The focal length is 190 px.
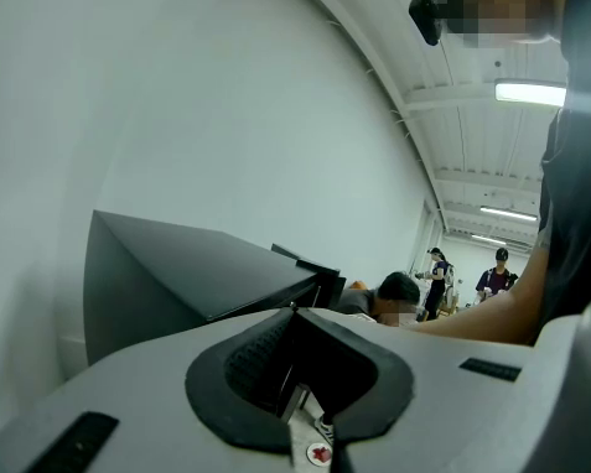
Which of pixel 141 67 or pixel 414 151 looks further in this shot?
pixel 414 151

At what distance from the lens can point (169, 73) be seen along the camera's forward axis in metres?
0.490

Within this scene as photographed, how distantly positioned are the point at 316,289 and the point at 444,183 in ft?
12.547

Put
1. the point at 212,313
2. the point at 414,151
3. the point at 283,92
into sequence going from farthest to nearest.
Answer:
the point at 414,151
the point at 283,92
the point at 212,313

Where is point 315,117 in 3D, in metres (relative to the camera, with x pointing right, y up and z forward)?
(0.127, 0.742, 1.021)

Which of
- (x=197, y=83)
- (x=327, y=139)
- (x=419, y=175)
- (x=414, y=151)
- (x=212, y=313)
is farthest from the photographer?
(x=419, y=175)

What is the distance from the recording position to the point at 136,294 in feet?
0.518

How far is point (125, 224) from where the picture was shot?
0.253m

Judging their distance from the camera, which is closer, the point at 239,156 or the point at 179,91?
the point at 179,91

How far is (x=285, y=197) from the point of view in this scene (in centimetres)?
103.7

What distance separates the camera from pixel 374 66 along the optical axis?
1156 millimetres

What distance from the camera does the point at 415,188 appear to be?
254.3cm

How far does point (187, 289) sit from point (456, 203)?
16.632 ft

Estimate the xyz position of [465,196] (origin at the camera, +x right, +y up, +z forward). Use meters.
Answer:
(3.452, 0.733, 2.988)

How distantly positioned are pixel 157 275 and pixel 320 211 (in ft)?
3.813

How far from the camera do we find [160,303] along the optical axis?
0.139 meters

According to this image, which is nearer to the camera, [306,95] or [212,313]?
[212,313]

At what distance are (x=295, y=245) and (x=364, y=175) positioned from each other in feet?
2.961

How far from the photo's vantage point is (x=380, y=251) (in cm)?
210.9

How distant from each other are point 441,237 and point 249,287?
19.714ft

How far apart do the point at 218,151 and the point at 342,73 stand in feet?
3.748

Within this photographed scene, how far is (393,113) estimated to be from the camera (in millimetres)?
1654

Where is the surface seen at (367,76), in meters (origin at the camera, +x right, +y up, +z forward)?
(0.654, 1.411, 1.257)
